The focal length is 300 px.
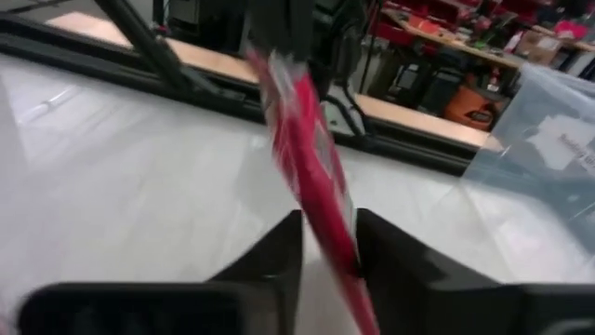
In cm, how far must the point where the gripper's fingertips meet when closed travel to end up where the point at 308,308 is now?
11.0

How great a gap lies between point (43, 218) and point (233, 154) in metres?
0.149

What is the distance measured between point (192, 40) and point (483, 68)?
2.479m

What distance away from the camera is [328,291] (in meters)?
0.206

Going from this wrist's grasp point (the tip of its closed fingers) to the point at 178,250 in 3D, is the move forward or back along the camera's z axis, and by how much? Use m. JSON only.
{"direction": "forward", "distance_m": 0.088}

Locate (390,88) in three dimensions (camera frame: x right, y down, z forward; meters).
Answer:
(0.774, -0.675, 2.546)

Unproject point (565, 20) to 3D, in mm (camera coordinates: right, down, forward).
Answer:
(2929, -1628, 3273)

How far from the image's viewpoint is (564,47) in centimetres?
287.9

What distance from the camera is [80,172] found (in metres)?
0.222

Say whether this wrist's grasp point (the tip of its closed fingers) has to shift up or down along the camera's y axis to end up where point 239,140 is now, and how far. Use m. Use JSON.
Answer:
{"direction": "up", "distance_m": 0.047}

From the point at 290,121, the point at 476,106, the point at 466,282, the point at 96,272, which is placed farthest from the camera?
the point at 476,106

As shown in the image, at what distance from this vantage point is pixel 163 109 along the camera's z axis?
313 millimetres

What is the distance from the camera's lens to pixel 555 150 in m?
0.248

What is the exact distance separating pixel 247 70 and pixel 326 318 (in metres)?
0.342

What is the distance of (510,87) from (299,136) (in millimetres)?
3305

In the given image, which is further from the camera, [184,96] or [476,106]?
[476,106]

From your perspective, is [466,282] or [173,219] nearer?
[466,282]

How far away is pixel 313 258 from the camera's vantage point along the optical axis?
22.4cm

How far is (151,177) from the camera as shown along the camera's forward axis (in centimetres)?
23.9

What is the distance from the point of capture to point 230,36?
2.328 m

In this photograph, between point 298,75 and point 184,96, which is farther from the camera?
point 184,96

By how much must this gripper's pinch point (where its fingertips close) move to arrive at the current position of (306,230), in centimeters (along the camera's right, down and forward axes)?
(-0.4, 3.1, 13.4)

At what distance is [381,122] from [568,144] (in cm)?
20.1

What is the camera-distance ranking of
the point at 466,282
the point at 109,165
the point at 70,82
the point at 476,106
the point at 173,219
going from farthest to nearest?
the point at 476,106, the point at 70,82, the point at 109,165, the point at 173,219, the point at 466,282

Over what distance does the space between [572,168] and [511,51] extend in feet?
10.802

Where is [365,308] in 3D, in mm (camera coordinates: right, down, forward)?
(23, 47, 102)

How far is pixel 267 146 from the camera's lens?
1.038 feet
